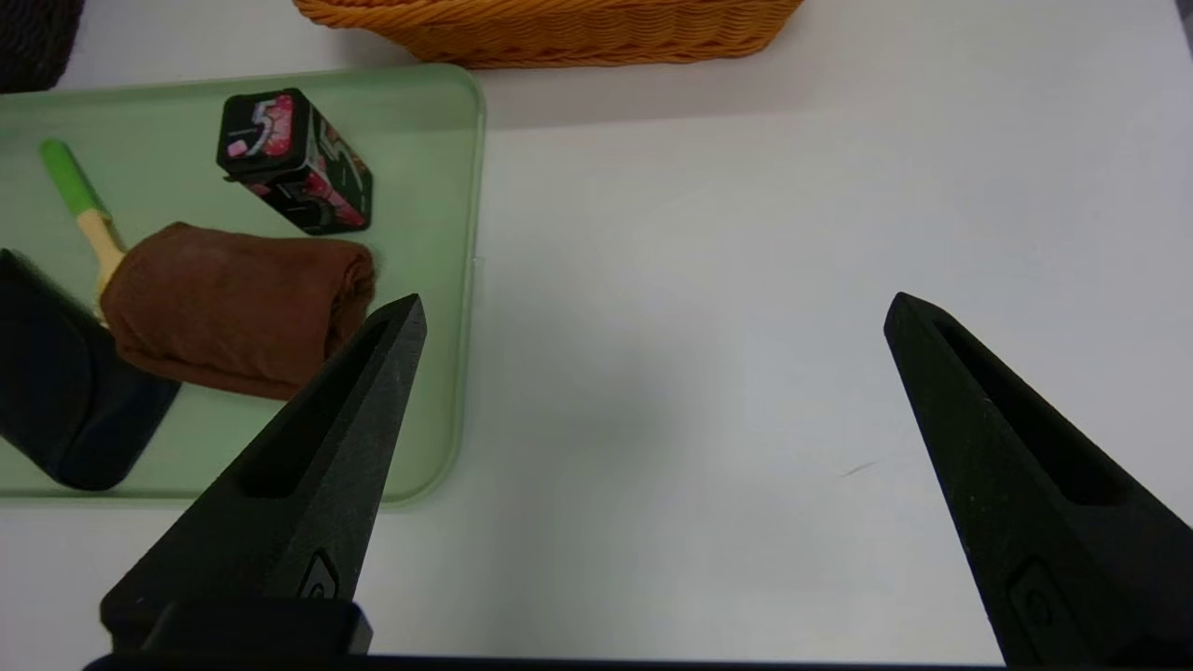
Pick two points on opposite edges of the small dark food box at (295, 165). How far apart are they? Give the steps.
Real size ~ 5.2 cm
Edges: (269, 204), (326, 120)
Apparent size = sqrt((326 - 269)**2 + (204 - 120)**2) = 102 px
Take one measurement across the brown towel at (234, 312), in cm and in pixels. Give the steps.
Real size ~ 8.0 cm
Edges: (226, 389), (243, 234)
Apparent size = sqrt((243 - 226)**2 + (389 - 234)**2) = 156 px
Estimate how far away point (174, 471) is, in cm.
32.9
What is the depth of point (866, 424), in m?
0.30
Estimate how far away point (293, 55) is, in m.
0.40
